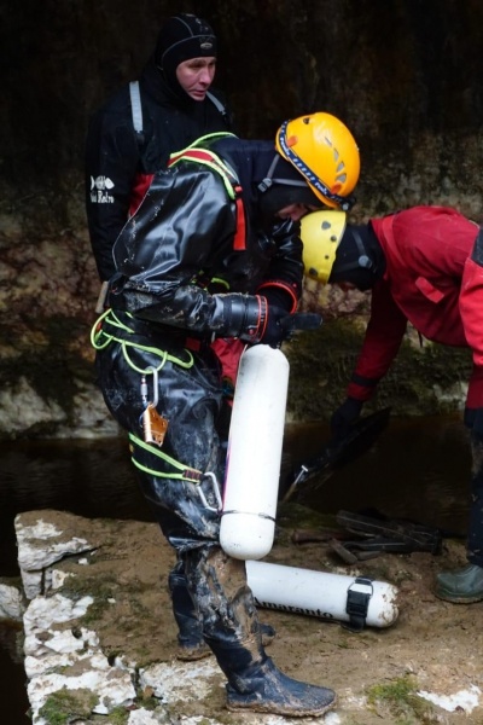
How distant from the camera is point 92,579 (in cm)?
446

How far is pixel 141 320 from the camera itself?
3.31m

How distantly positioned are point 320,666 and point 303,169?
1.80m

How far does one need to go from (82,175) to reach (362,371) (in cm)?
310

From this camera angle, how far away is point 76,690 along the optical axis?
12.1 feet

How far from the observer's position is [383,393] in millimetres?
6938

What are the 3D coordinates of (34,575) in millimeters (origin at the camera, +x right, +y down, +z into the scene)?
(-942, 970, 4633)

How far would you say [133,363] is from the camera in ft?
10.8

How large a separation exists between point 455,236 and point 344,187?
30.8 inches

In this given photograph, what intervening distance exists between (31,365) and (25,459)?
70 centimetres

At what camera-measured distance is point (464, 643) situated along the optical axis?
3.86 m

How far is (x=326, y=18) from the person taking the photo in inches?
261

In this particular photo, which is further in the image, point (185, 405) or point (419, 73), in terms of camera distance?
point (419, 73)

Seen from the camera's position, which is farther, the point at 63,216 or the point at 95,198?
the point at 63,216

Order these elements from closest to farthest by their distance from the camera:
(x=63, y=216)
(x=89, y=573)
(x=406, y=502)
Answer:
(x=89, y=573), (x=406, y=502), (x=63, y=216)

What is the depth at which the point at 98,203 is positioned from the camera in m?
4.36

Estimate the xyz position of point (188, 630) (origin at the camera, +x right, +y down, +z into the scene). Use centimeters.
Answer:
(-20, 100, 380)

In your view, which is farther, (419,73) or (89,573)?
(419,73)

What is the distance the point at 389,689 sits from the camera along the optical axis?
354 cm

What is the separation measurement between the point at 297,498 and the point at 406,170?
9.63 feet

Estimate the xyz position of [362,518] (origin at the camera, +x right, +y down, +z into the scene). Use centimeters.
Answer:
(57, 73, 476)

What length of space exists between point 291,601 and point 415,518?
172cm

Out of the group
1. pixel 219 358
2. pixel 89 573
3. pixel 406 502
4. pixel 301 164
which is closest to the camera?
pixel 301 164
